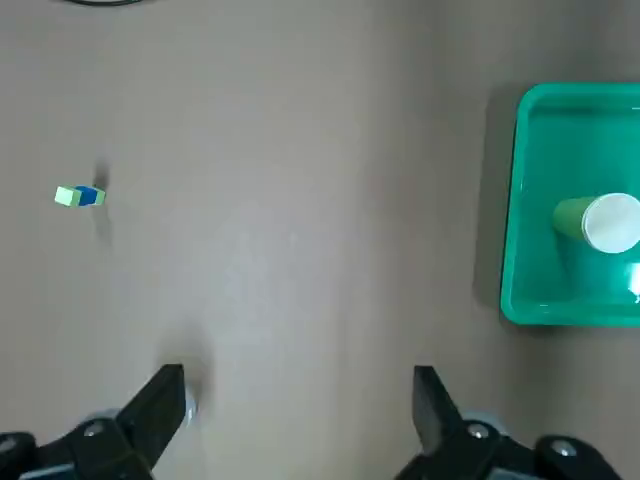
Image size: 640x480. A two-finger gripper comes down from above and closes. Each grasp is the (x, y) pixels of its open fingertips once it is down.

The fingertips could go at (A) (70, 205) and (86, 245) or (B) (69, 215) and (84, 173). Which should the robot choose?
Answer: B

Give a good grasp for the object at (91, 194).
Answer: [[74, 219], [88, 173]]

